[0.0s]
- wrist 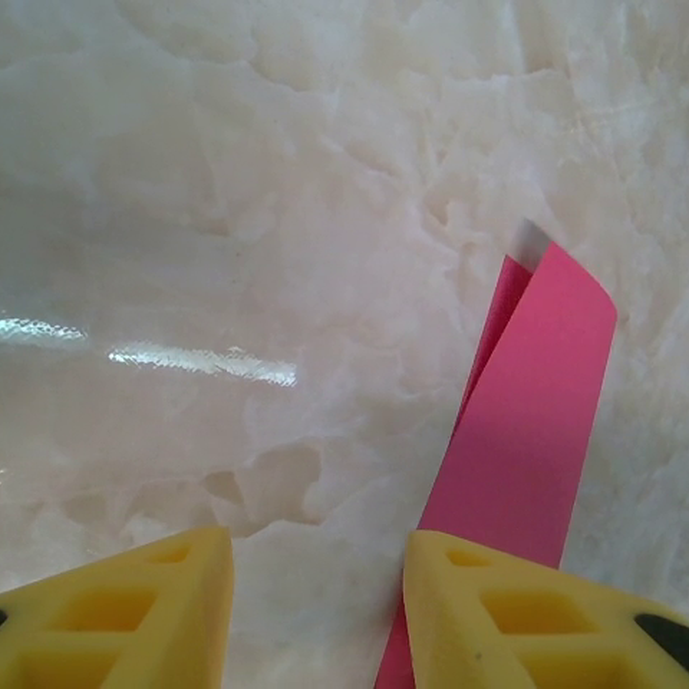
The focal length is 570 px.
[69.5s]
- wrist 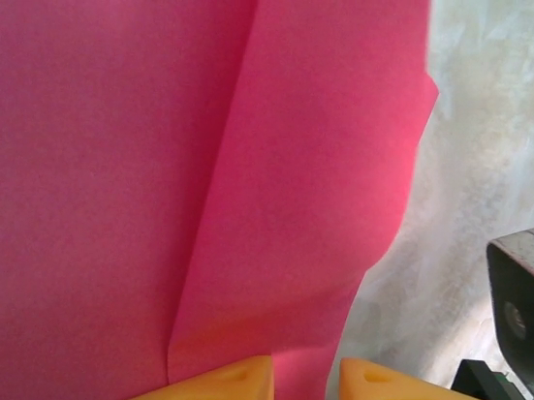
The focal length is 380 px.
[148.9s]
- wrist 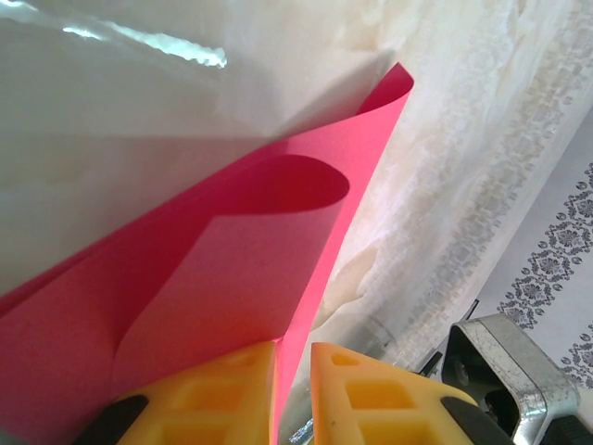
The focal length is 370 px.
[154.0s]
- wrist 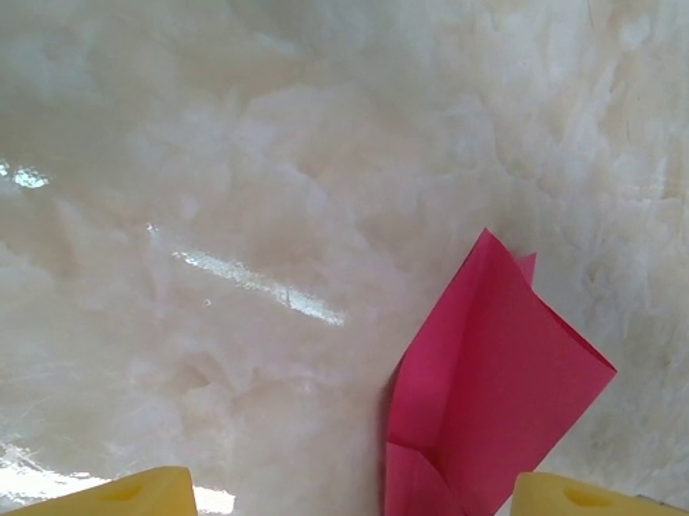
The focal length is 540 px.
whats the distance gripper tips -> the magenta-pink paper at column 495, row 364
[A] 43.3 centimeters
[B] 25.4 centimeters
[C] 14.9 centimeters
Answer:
C
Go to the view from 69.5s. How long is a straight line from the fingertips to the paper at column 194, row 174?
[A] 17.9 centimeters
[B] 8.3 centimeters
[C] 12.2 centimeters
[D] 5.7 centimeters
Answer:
D
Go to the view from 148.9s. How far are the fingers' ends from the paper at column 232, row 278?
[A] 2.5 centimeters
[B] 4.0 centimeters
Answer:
B
